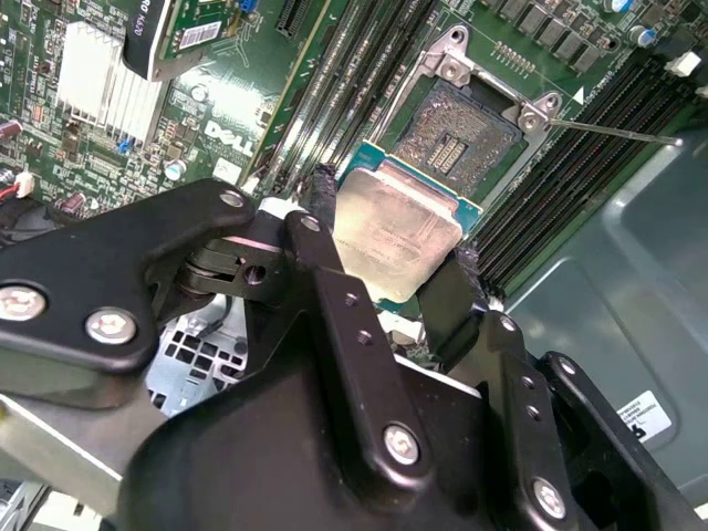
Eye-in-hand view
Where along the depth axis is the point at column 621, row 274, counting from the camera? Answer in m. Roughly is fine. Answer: 0.21 metres from the camera.
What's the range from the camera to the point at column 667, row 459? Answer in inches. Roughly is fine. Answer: Roughly 6 inches from the viewpoint.
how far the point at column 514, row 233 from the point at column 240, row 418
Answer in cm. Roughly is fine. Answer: ~22 centimetres
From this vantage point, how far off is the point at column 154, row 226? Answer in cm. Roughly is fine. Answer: About 8 centimetres from the camera.
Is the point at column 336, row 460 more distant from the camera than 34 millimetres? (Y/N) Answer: Y
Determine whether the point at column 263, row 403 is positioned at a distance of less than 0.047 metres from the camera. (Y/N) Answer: N
